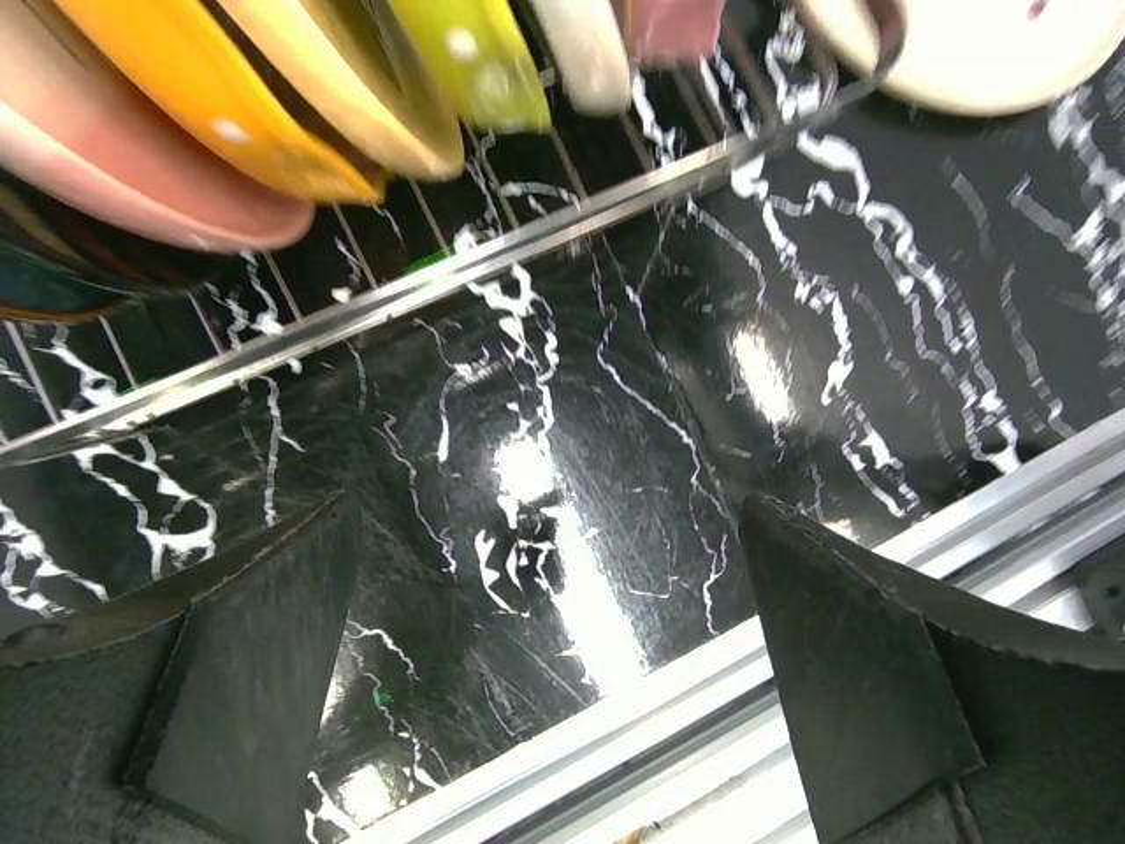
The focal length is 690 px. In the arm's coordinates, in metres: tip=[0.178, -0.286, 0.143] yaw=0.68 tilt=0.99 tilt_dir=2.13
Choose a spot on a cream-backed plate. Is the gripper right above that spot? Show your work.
Cream-backed plate: at (978, 57)
Going straight down, the gripper lands at: (499, 511)
Gap right in the image ≈ 0.227 m
Gap up in the image ≈ 0.222 m
Image right, in the arm's axes = (cos(yaw), sin(yaw)) = (cos(0.68), sin(0.68)) = (0.778, 0.629)
Image up, in the arm's axes = (-sin(yaw), cos(yaw)) = (-0.629, 0.778)
Move = gap right × image right + gap up × image up = 0.227 × (0.778, 0.629) + 0.222 × (-0.629, 0.778) = (0.037, 0.315) m
Target = tip + move = (0.178, -0.286) + (0.037, 0.315) = (0.215, 0.029) m
Distance to move = √(0.037² + 0.315²) = 0.317 m
Lined up (within 0.02 m)? 0.317 ≥ 0.02, so no
